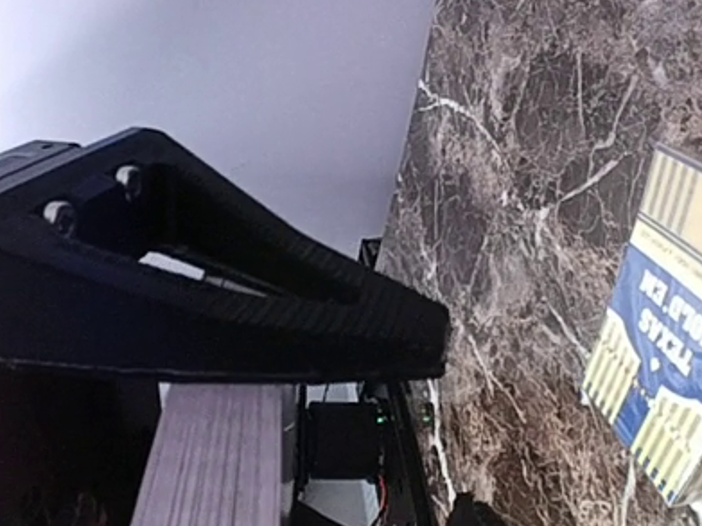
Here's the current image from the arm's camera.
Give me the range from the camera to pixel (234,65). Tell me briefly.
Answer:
Looks like 0.484m.
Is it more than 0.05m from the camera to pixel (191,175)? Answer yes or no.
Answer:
yes
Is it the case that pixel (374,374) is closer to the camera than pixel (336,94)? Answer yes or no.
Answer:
yes
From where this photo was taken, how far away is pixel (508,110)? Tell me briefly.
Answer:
That's 0.322m.
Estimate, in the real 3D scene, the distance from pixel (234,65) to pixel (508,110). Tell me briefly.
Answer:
Approximately 0.257m.
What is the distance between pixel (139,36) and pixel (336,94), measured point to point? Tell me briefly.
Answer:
Best guess: 0.173m.
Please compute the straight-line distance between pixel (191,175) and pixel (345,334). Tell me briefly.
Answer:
My estimate is 0.049m.
